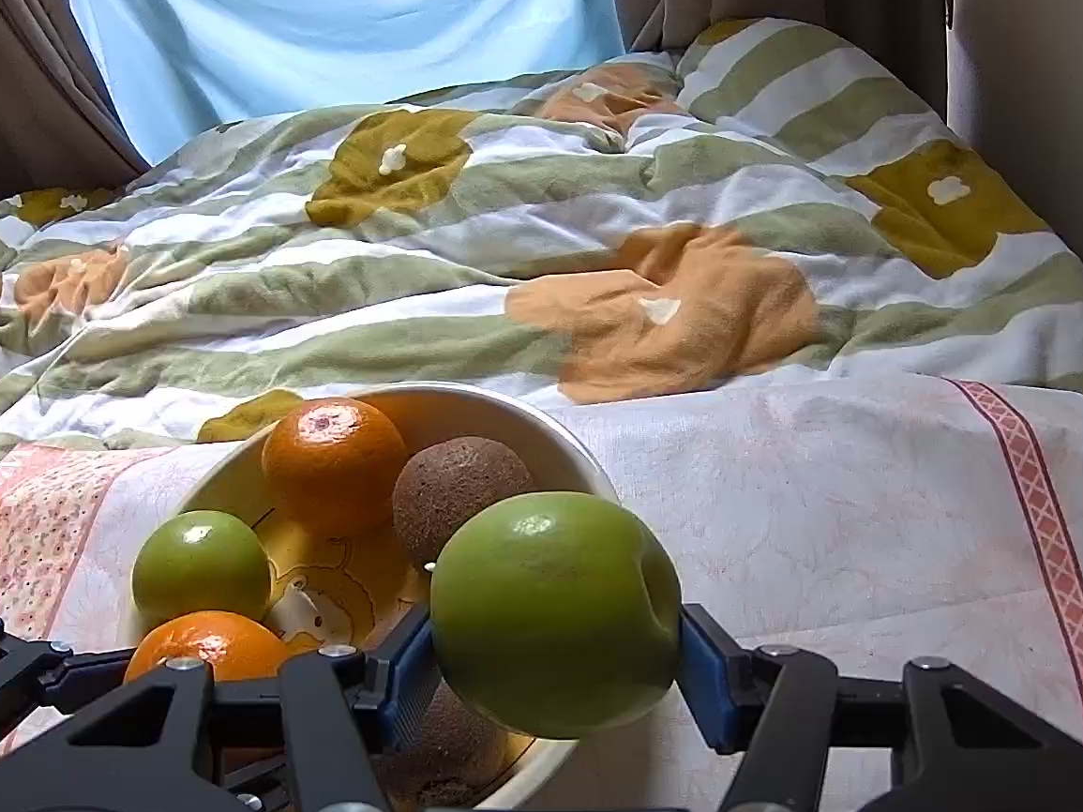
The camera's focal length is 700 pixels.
Which way along the image's horizontal axis does the apple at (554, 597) need to go to meet the small orange at (331, 462)? Reply with left or right. left
Is the small orange at (331, 462) a place that the apple reaches by moving closer to the camera or farther from the camera? farther
in the photo, does the apple have to go down or up to get to the small orange at (331, 462)? up
Compared with 0.08 m, is the apple narrower? True or false? True
